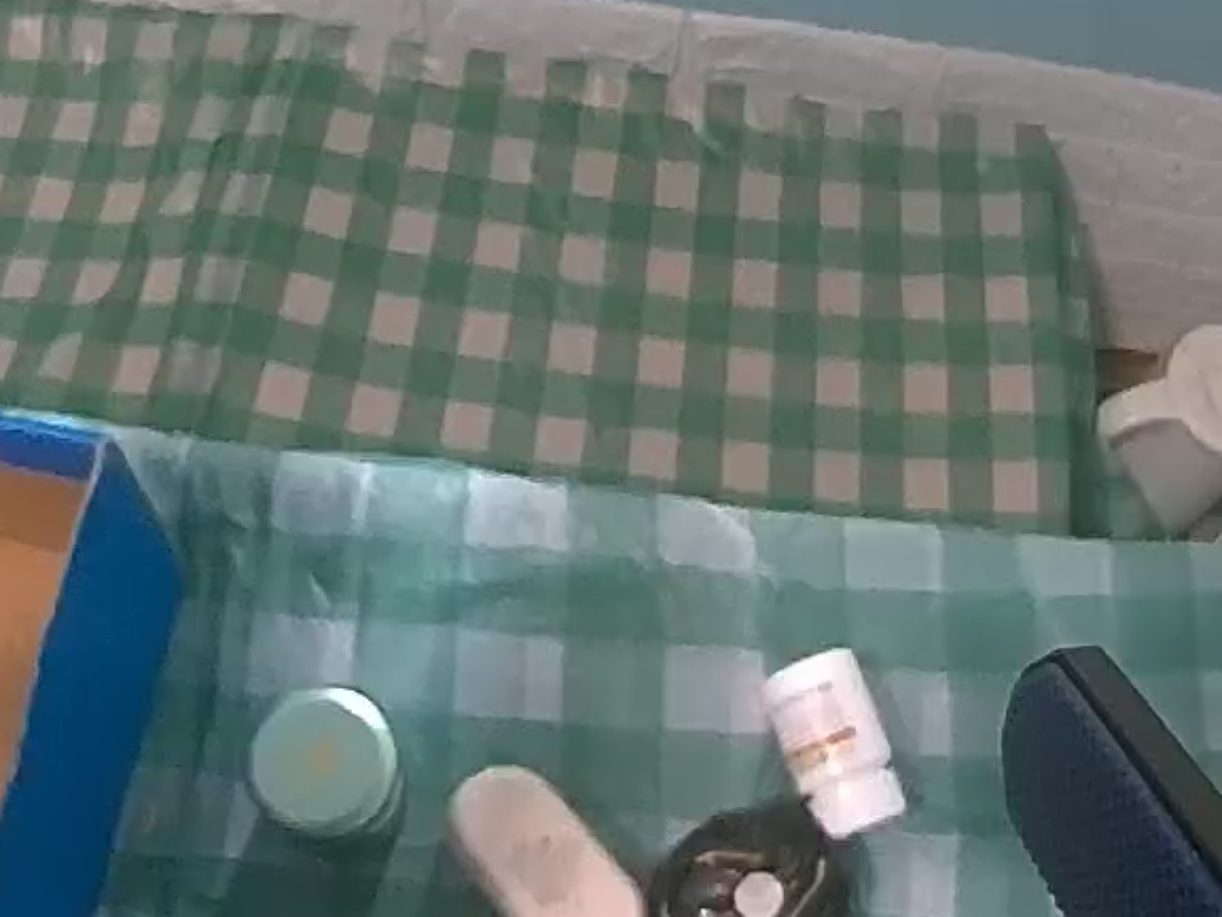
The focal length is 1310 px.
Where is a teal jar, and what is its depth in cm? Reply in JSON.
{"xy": [325, 763], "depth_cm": 34.2}
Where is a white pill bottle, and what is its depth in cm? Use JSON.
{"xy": [833, 735], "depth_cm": 37.3}
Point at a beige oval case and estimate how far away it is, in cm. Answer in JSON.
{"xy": [547, 869], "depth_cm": 35.9}
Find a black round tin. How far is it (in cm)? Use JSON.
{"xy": [759, 901], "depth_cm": 35.0}
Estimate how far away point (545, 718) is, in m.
0.409
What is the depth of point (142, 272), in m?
0.892
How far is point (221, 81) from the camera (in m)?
0.961
